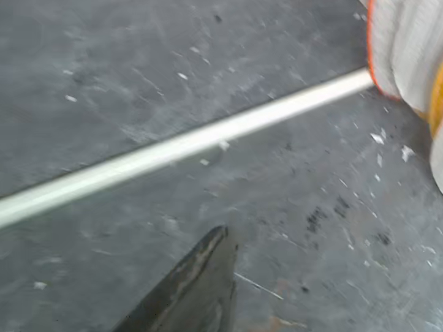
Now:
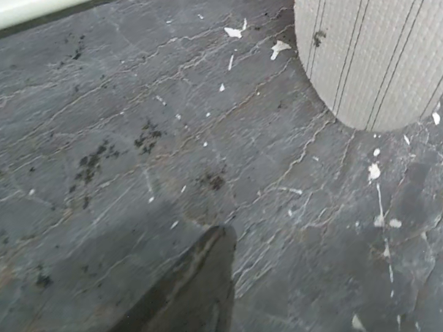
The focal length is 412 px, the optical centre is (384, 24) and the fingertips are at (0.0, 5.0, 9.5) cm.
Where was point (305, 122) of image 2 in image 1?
[429, 206]
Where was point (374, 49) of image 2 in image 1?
out of view
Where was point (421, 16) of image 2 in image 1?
out of view
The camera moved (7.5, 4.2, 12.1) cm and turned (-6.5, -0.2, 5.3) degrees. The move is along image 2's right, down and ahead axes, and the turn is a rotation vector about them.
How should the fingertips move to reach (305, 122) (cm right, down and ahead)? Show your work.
In image 1: (429, 206)
Lens distortion: small
Without the rotation = (429, 206) rotated by (6.5, 0.2, -5.3) degrees = (442, 148)
Shift in x = 442 - 305 = 137 px
Pixels from centre = 442 - 384 = 58 px
Depth = (focal length * move right - pixels from centre * move ahead) / shift = (412 * 7.5 - 58 * 12.1) / 137 = (3090 - 701.8) / 137 = 2388.2 / 137 = 17.4 cm
Right of the camera ~ -3.3 cm
Down from the camera ~ 3.9 cm
From the fingertips = (right, down, depth) - fingertips = (-3.3, 3.9, 17.4) - (0.0, 5.0, 9.5) = (-3.3, -1.1, 7.9) cm
Would closing now pinch that exact spot? no
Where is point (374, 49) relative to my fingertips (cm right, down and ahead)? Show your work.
In image 1: out of view, so can't triangulate
Depth by eye ~ 13.5 cm
Right of the camera = (x - centre x) * depth / focal length = (374 - 384) * 13.5 / 412 = -0.3 cm
Down from the camera = (y - centre y) * depth / focal length = (49 - 24) * 13.5 / 412 = 0.8 cm
From the fingertips = (right, down, depth) - fingertips = (-0.3, 0.8, 13.5) - (0.0, 5.0, 9.5) = (-0.3, -4.2, 4.0) cm
Would closing now pinch that exact spot? no
